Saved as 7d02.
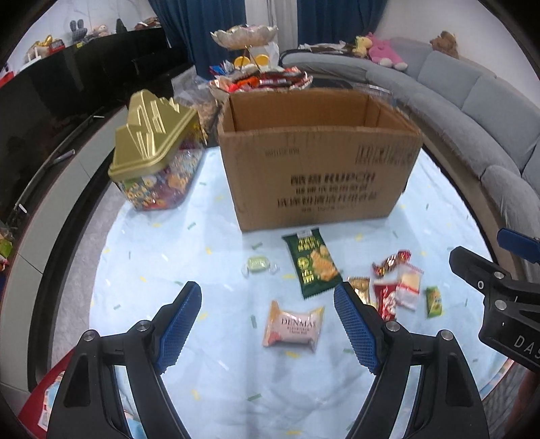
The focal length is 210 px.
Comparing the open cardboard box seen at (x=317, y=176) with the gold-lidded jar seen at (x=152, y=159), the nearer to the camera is the open cardboard box.
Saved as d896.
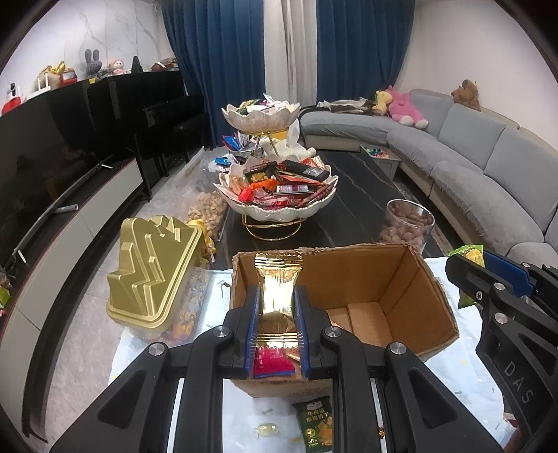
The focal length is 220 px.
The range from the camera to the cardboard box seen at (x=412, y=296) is 24.5 cm.
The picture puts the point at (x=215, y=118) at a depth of 219.9 cm.
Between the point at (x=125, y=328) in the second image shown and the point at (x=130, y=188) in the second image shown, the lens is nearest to the point at (x=125, y=328) in the second image shown.
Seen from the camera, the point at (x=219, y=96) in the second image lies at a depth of 202.4 cm.
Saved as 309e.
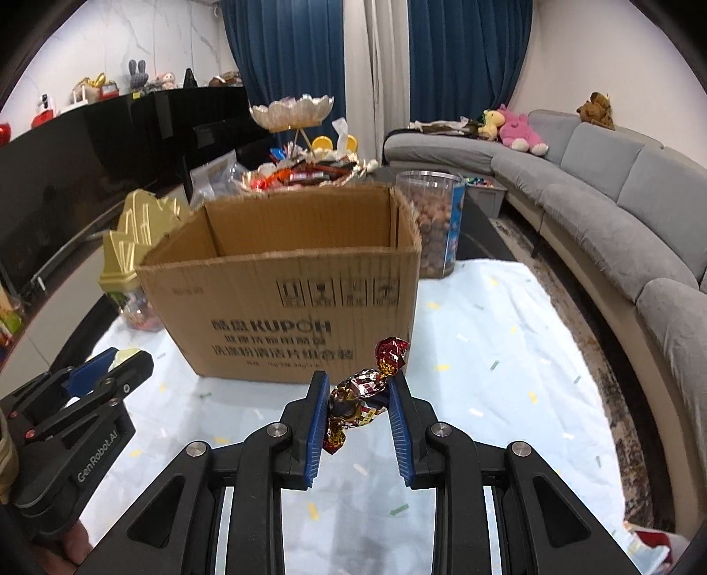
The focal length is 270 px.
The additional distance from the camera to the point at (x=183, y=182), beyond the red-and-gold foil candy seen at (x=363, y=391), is 128.0 cm.
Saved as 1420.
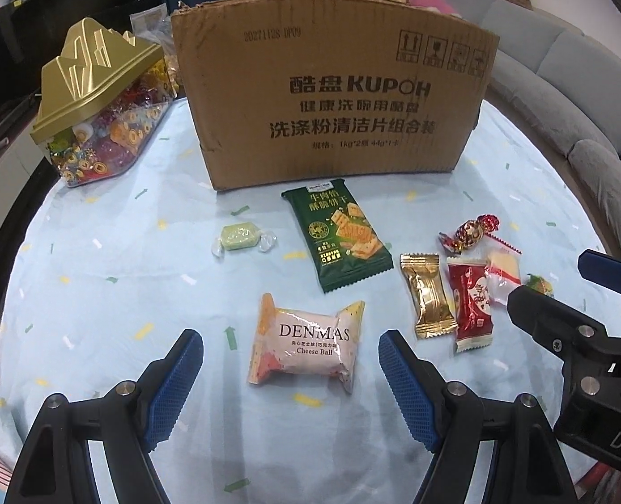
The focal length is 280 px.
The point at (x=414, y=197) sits 22.2 cm from the camera.
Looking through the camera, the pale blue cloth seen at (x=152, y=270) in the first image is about 26.3 cm away.
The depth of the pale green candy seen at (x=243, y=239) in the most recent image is 18.6 cm.
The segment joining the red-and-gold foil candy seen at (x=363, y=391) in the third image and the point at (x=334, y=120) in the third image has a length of 264.3 cm.
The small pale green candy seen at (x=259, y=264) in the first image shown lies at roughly 25.5 cm from the camera.
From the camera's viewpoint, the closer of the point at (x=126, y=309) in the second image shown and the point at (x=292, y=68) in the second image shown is the point at (x=126, y=309) in the second image shown.
